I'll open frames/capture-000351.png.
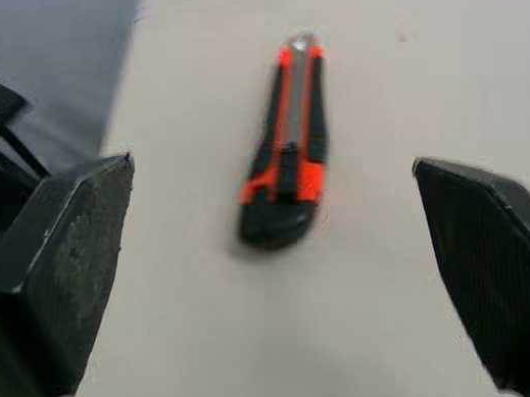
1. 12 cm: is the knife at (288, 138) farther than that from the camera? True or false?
true
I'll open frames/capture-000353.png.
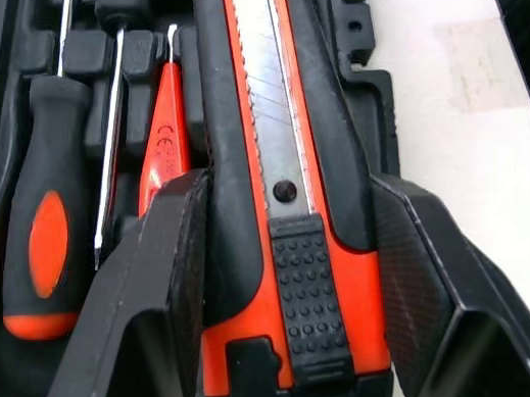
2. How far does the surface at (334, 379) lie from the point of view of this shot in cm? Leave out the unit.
7.8
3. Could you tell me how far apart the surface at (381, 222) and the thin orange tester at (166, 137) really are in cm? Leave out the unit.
9.2
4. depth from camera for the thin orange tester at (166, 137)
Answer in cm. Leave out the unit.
14.7
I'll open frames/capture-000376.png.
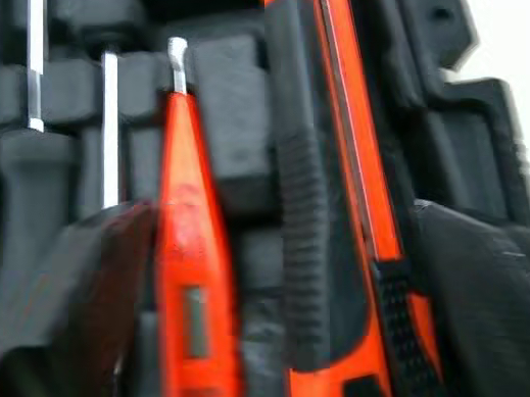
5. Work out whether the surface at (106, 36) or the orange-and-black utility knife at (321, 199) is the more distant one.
surface at (106, 36)
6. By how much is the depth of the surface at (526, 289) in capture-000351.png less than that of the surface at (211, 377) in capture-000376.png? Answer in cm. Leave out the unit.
3.4
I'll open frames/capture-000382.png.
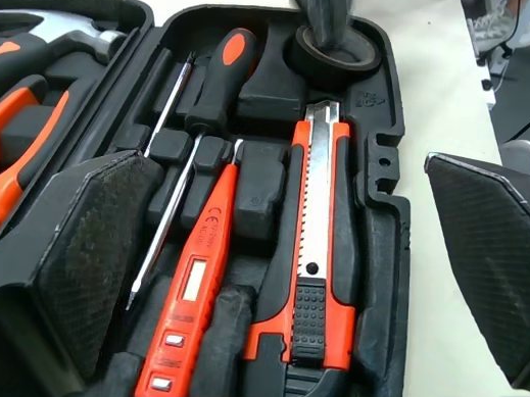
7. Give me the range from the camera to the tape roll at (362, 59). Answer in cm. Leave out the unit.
23.7
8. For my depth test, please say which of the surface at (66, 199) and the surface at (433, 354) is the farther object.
surface at (433, 354)
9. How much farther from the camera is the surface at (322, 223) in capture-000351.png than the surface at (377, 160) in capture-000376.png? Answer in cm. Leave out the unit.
9.1
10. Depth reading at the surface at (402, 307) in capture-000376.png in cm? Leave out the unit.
8.8
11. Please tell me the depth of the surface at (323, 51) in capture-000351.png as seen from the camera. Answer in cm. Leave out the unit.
29.0
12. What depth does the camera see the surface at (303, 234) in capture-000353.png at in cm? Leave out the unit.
8.7
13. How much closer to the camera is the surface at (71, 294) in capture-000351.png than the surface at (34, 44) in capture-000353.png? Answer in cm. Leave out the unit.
9.3
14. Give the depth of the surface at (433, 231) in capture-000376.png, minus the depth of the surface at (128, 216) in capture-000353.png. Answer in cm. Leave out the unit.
-5.7
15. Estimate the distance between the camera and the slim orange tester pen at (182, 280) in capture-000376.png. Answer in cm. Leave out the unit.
10.3
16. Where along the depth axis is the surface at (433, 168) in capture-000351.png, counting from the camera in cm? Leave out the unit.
9.1
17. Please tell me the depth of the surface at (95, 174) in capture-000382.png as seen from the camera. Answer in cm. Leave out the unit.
7.2
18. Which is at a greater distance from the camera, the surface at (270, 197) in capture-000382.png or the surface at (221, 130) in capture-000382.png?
surface at (221, 130) in capture-000382.png
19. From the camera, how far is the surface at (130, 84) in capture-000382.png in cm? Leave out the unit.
22.4
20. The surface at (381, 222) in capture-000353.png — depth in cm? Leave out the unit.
8.4
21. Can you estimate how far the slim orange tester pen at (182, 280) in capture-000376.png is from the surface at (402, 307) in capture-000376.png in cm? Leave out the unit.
5.3
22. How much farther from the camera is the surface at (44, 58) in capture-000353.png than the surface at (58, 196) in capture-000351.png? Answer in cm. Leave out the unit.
8.9
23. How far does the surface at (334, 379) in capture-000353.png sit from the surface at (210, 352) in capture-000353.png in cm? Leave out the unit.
2.5
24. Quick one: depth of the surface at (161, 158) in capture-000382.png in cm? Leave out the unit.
19.8
